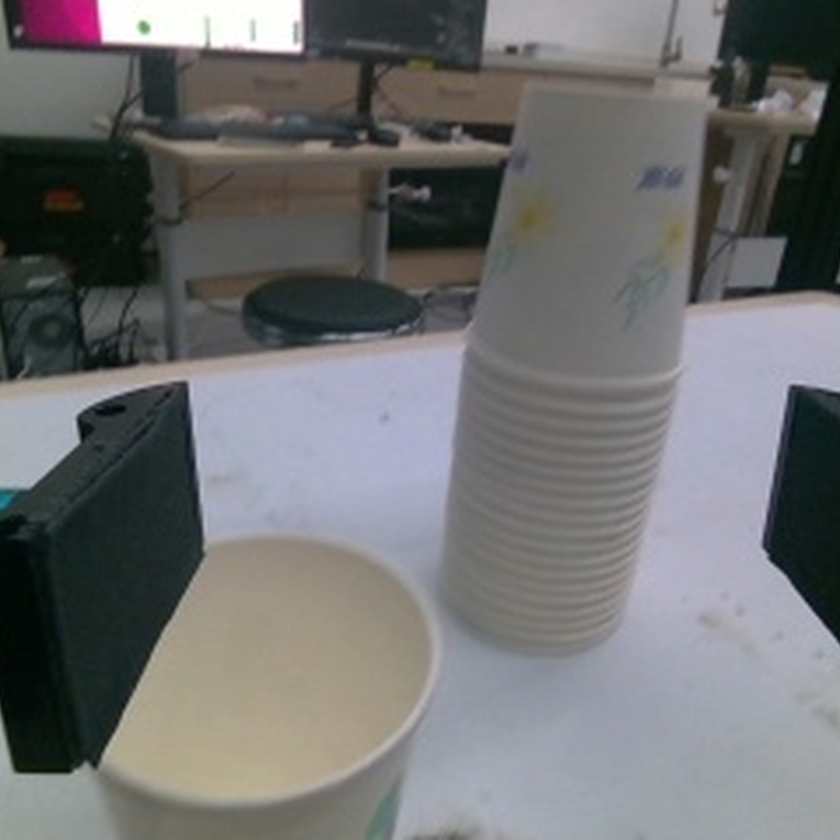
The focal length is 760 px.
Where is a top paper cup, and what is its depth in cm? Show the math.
Location: (582, 299)
Endpoints: (574, 371), (605, 89)
Size in pixels = sqrt((605 - 574)**2 + (371 - 89)**2) = 284 px
Physical size ~ 7.7 cm
Distance from the camera = focal length * physical size / size in pixels = 760 * 7.7 / 284 = 20.6 cm
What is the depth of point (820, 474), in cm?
9.3
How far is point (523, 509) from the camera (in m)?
0.24
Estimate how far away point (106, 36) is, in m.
1.51
